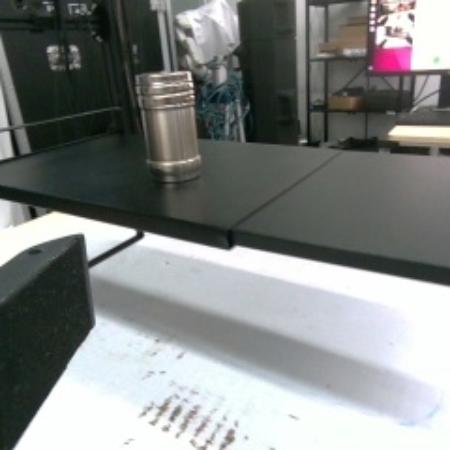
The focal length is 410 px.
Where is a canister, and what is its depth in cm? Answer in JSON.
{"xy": [167, 126], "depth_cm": 29.5}
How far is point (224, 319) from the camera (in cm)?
39.1
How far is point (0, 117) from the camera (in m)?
1.696
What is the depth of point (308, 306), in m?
0.402
